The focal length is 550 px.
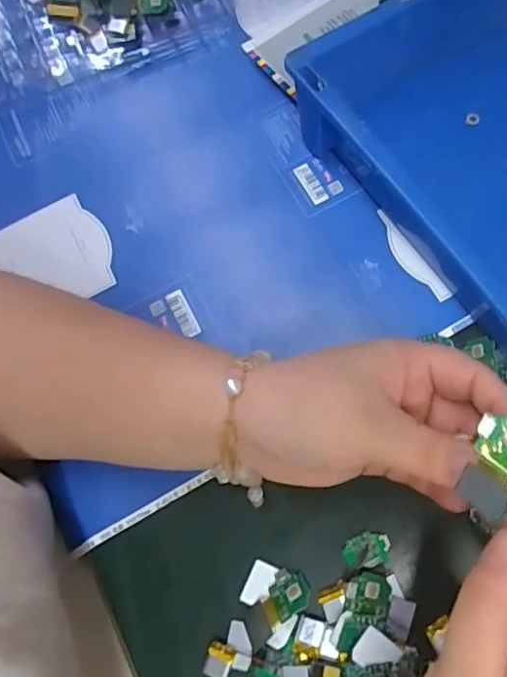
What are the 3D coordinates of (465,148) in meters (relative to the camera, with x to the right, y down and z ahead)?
(0.147, -0.132, 0.352)

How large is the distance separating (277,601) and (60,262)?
24.9 centimetres

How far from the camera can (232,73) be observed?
1.367 ft

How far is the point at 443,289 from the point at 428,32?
17.1cm

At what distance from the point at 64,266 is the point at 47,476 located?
0.132 meters

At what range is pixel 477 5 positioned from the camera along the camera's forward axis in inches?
13.24

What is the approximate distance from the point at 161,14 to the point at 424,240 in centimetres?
26.7

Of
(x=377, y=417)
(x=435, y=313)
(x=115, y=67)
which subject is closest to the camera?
(x=377, y=417)

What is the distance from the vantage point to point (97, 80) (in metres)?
0.436

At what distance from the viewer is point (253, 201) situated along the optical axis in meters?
0.388

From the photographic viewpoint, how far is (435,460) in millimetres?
225

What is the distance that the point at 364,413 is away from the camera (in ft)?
0.769

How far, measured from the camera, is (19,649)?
0.781ft

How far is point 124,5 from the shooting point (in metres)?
0.432

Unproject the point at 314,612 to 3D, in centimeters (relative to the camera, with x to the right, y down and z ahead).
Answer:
(3.7, 14.5, 30.5)

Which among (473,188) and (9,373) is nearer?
(9,373)

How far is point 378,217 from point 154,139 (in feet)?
0.613

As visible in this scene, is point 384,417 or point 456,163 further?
point 456,163

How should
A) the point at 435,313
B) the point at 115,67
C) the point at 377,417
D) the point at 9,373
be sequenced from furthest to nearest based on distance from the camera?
1. the point at 115,67
2. the point at 435,313
3. the point at 9,373
4. the point at 377,417

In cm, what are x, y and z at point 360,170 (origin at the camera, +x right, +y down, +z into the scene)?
(7.7, -11.9, 37.1)

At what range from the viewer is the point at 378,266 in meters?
0.347

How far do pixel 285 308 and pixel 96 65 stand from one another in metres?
0.244

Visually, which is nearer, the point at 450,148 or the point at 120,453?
the point at 120,453
